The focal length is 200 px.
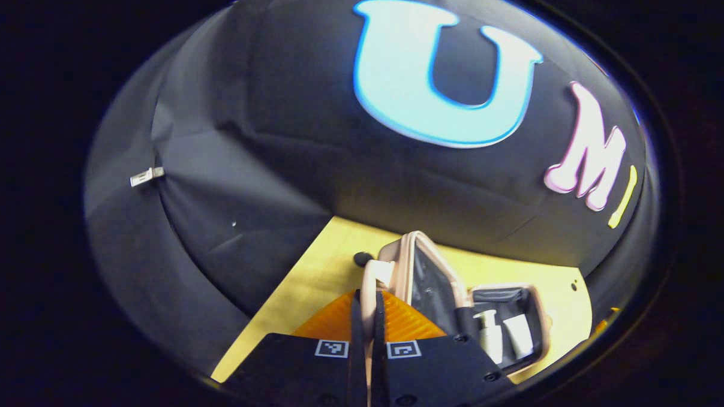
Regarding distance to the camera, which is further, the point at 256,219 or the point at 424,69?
the point at 256,219

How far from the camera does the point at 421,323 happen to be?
0.265 feet

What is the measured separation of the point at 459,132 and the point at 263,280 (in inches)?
23.34

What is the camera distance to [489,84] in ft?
0.62

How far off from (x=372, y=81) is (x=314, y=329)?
32.9 centimetres

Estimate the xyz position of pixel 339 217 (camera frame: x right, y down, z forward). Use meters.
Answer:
(-0.066, 0.045, 0.551)

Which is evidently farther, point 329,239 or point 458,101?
point 329,239

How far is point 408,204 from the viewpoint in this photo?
41.7 centimetres

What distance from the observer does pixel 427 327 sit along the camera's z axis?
0.08 metres

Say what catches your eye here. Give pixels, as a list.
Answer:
- lid (427, 279)
- bottle (489, 335)

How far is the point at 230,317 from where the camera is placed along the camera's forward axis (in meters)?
0.37

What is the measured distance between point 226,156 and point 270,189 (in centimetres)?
15.7

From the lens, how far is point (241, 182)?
0.41 metres

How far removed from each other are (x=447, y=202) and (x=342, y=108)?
0.961 ft

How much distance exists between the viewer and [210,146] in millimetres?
351

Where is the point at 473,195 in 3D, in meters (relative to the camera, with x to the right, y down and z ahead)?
(0.227, -0.018, 0.346)

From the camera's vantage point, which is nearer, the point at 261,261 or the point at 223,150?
the point at 223,150

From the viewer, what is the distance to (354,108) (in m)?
0.28
